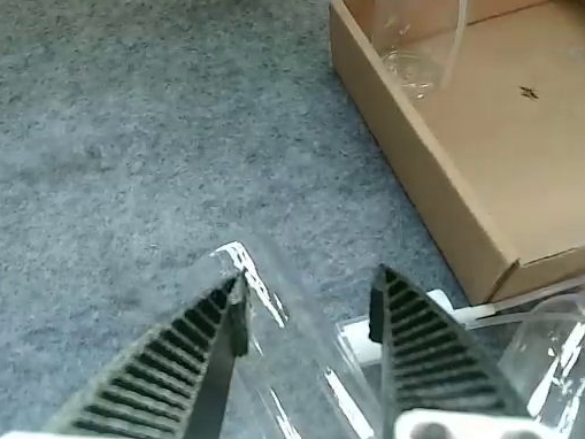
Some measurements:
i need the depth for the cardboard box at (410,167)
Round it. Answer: 22 cm
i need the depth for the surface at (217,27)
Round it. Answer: 30 cm
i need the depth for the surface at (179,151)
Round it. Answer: 25 cm
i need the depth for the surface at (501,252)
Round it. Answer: 18 cm
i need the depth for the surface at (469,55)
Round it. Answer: 28 cm
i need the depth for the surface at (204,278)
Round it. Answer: 22 cm
